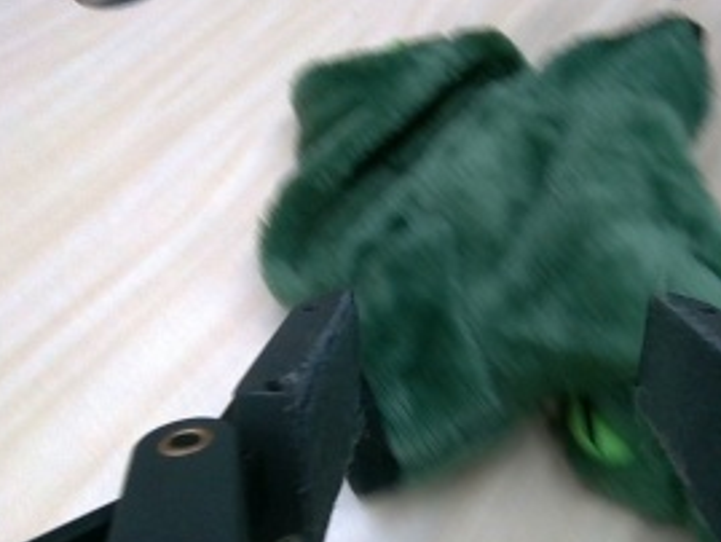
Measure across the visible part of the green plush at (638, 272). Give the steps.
Actual span ≈ 14.2 cm
Opposite edges: (632, 31), (644, 514)
Span in pixels = √((644 − 632)² + (514 − 31)²) = 483 px
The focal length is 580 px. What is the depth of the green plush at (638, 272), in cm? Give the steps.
Depth = focal length × actual span / span in pixels = 580 × 14.2 / 483 = 17.1 cm
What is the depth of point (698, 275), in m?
0.131
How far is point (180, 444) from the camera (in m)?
0.069
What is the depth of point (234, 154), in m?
0.241
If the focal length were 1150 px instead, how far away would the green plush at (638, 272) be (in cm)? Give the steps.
Depth = focal length × actual span / span in pixels = 1150 × 14.2 / 483 = 33.8 cm
